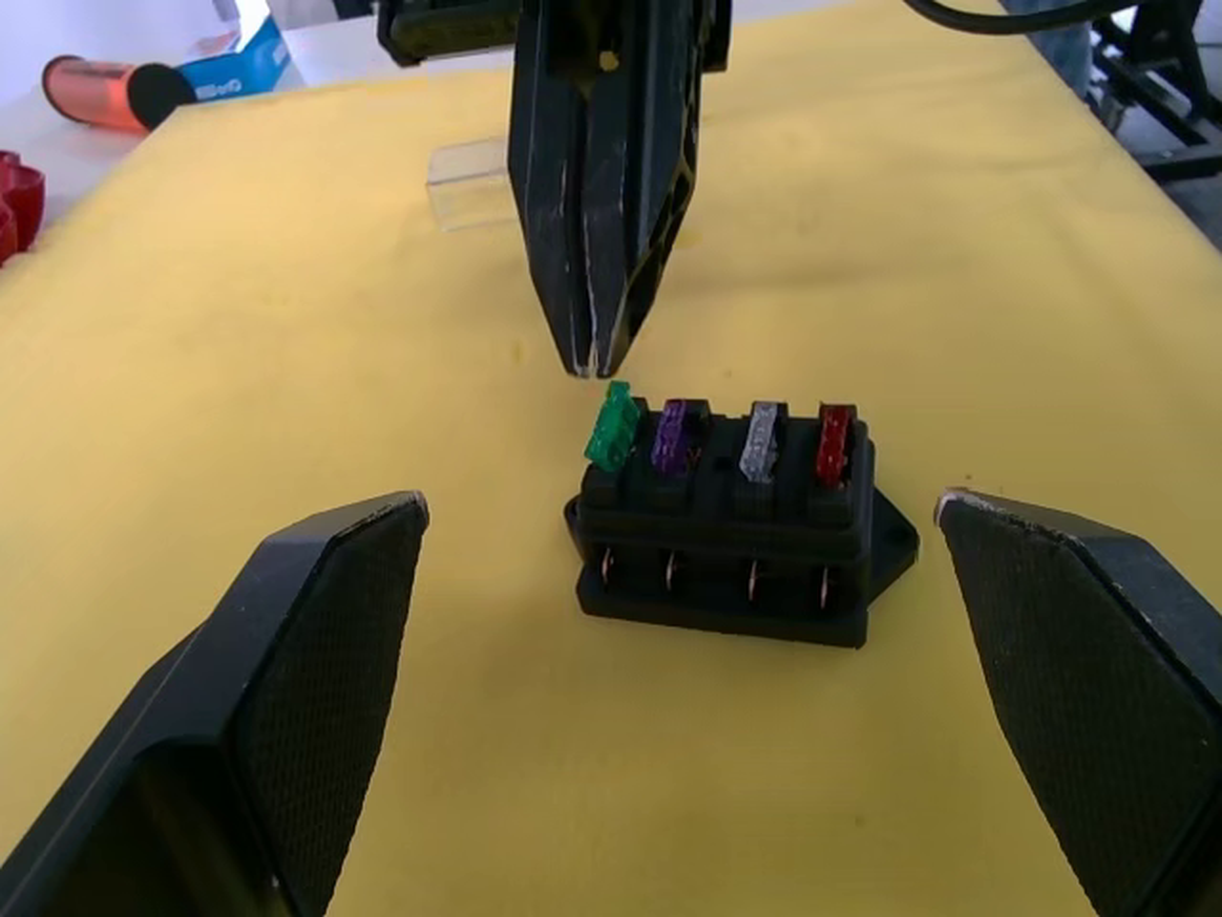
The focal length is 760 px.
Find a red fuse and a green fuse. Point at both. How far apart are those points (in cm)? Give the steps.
Red fuse: at (837, 419), depth ≈ 15.2 cm
Green fuse: at (608, 447), depth ≈ 16.0 cm
Offset in the image plane ≈ 4.6 cm
Depth offset = 16.0 - 15.2 = 0.8 cm
Straight-line distance = √(offset in the image plane² + depth offset²) = √(4.6² + 0.8²) = 4.7 cm
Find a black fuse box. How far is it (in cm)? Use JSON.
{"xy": [787, 554], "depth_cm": 14.9}
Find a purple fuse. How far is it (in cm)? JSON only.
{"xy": [669, 457], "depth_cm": 15.5}
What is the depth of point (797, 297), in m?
0.246
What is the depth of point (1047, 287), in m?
0.228
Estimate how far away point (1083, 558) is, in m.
0.073
